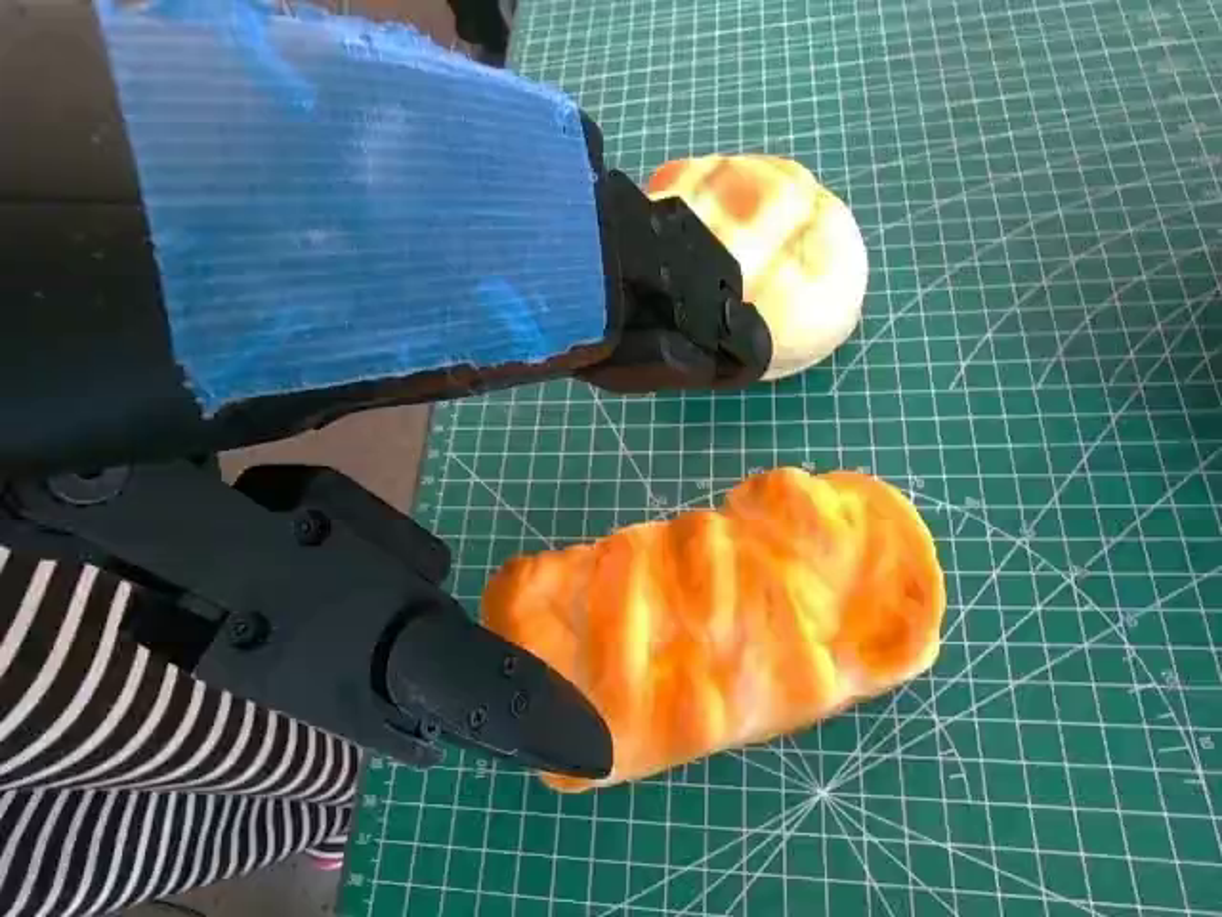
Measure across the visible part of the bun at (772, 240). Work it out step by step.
Actual size ≈ 6.8 cm
Edges: (719, 155), (837, 345)
Apparent size = √((837 − 719)² + (345 − 155)²) = 224 px
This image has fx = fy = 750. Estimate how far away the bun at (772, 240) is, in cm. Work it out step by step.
Distance from the camera = focal length × actual size ÷ apparent size = 750 × 6.8 ÷ 224 = 22.8 cm
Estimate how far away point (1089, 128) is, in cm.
26.0
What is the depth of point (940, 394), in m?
0.227
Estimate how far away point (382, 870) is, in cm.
19.7
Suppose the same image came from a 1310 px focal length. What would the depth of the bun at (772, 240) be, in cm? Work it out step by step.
Distance from the camera = focal length × actual size ÷ apparent size = 1310 × 6.8 ÷ 224 = 39.8 cm
